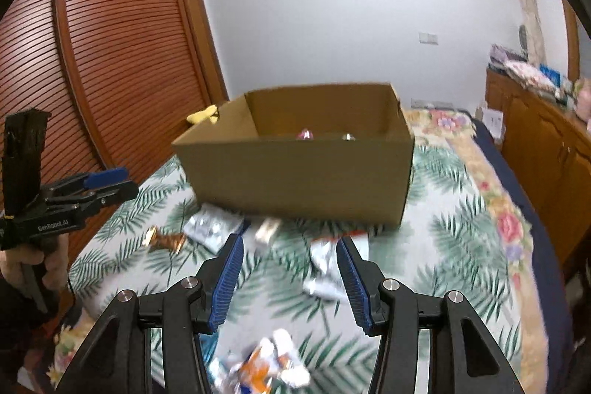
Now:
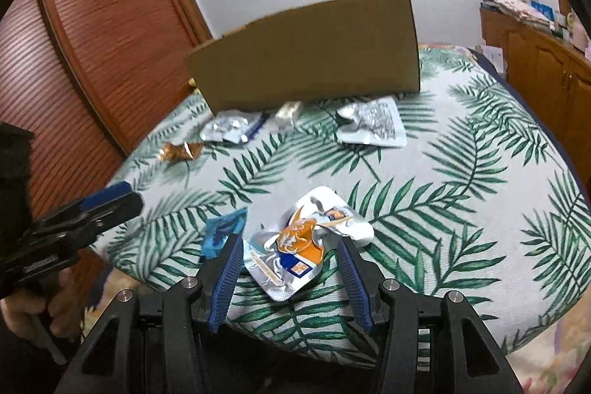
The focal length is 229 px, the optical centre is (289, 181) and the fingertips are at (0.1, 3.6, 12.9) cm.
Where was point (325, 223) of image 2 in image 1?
[276, 368]
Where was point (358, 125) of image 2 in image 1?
[325, 275]
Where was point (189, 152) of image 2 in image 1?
[172, 243]
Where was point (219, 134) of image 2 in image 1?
[201, 236]
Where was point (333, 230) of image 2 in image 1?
[281, 375]
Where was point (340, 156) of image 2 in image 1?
[303, 301]
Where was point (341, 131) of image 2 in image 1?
[309, 275]
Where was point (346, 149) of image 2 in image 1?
[310, 293]
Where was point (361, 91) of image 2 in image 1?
[343, 216]
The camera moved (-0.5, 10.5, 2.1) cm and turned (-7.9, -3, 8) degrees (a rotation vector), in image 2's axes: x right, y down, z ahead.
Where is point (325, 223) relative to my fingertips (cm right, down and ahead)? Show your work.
In image 1: (276, 368)
Lens distortion: too large to triangulate
Depth: about 13.4 cm
Right of the camera = (x - centre x) * depth / focal length = (325 - 289) * 13.4 / 229 = 2.1 cm
Down from the camera = (y - centre y) * depth / focal length = (223 - 181) * 13.4 / 229 = 2.5 cm
Offset = (right, down, depth) - fingertips = (2.1, 2.5, 13.4) - (0.1, 3.6, 12.9) = (2.0, -1.1, 0.5) cm
Between the fingers? maybe
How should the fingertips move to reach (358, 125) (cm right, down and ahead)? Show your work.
In image 1: (325, 275)
Lens distortion: too large to triangulate
Depth: about 19.2 cm
Right of the camera: about 6.1 cm
Down from the camera: about -5.0 cm
Offset = (right, down, depth) - fingertips = (6.1, -5.0, 19.2) - (0.1, 3.6, 12.9) = (6.0, -8.6, 6.3) cm
Between the fingers? no
